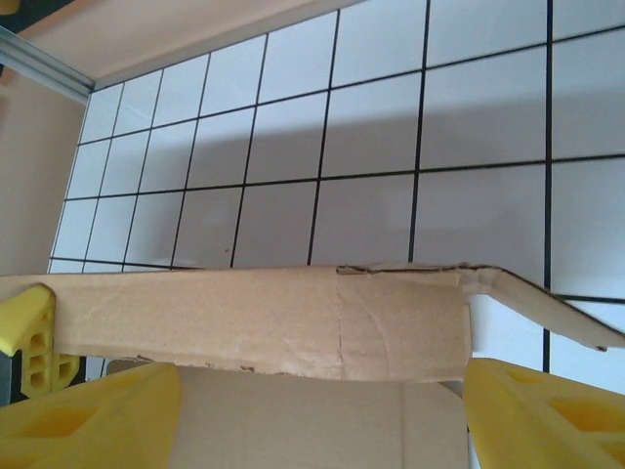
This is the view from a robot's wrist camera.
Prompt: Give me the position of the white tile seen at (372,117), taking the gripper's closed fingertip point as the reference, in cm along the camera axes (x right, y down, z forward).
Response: (5.6, -15.1, 28.0)

